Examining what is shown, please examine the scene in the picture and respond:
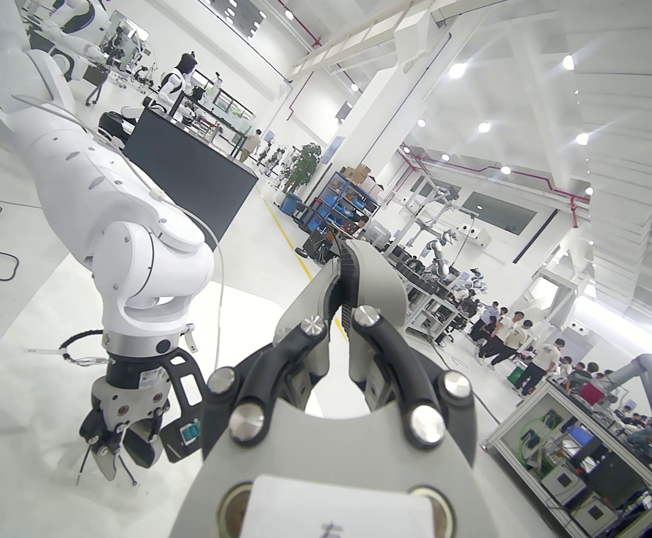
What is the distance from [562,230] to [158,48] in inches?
415.83

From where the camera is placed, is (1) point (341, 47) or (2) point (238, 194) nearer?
(2) point (238, 194)

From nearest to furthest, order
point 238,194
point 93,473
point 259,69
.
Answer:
1. point 93,473
2. point 238,194
3. point 259,69

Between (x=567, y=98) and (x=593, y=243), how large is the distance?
348.2 centimetres

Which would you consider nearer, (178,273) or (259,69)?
(178,273)

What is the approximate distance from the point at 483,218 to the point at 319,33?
6.821 meters

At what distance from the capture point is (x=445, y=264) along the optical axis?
14.411 ft

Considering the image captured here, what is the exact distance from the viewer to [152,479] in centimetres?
28.9

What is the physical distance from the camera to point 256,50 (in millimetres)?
6425

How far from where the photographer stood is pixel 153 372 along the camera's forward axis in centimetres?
25.1

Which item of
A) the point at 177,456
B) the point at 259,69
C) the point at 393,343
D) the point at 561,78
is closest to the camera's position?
the point at 393,343

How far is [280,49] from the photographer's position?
21.976ft

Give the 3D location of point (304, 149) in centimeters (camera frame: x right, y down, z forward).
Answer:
(-79.9, -293.1, 648.2)

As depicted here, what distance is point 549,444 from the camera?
211.0cm

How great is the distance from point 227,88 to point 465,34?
19.502 feet

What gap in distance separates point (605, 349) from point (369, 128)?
21.448ft

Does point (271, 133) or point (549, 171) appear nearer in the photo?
point (549, 171)

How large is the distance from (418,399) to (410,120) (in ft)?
18.171

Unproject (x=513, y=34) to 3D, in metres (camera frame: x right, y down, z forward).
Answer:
(2.406, -3.068, 3.086)

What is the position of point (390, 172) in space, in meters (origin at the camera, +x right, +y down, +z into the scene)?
(1.607, -2.488, 7.037)

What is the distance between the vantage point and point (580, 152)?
403.5cm

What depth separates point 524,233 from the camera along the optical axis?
6.009 meters

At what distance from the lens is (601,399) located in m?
2.058
